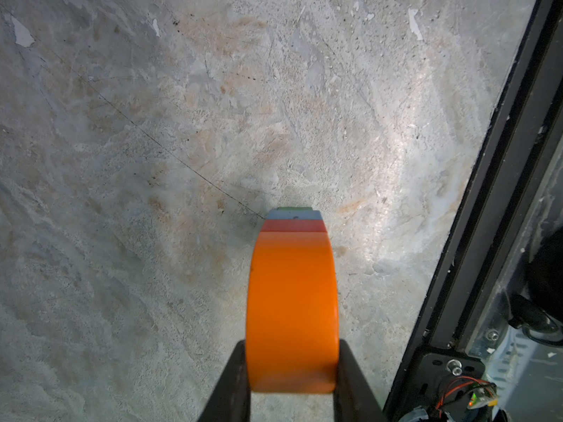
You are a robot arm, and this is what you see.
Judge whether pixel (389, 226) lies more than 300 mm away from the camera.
No.
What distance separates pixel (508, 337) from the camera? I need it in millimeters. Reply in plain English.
Pixel (508, 337) has a depth from the camera of 235 mm.
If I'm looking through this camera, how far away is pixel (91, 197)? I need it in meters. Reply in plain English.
Along the camera's viewing axis, pixel (91, 197) is 0.235 m out.
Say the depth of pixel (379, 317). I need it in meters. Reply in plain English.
Looking through the camera, pixel (379, 317) is about 0.243 m away.
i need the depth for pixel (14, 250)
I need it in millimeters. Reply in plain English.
Relative to the camera, pixel (14, 250) sits at a depth of 256 mm.
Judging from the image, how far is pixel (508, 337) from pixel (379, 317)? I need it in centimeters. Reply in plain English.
A straight line from pixel (508, 337) to pixel (379, 317) would be 13.7 cm long.
